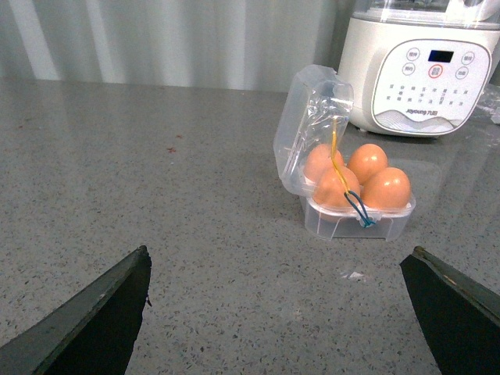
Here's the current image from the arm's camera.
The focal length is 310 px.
Q: Gripper stays still; the white machine at pixel (419,62) moves. Left or right in the image to align?
A: left
Q: depth check: moving the egg at pixel (387,191) to the white machine at pixel (419,62), does it go closer to the camera or farther from it?
A: farther
Q: If the gripper moves right, does it get farther from the egg at pixel (387,191)? Answer yes or no.
A: no
